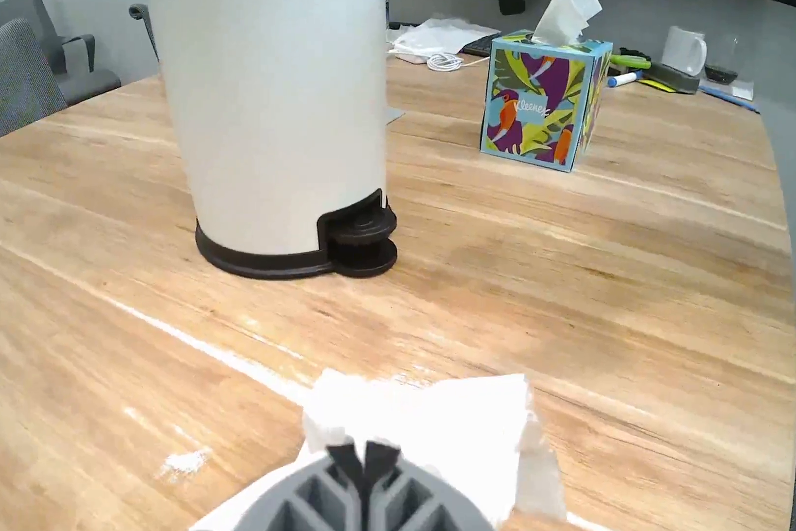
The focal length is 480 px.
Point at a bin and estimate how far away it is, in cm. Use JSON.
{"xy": [272, 69], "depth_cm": 28.5}
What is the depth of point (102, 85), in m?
1.952
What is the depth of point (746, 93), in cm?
86.0
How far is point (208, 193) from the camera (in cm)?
36.1
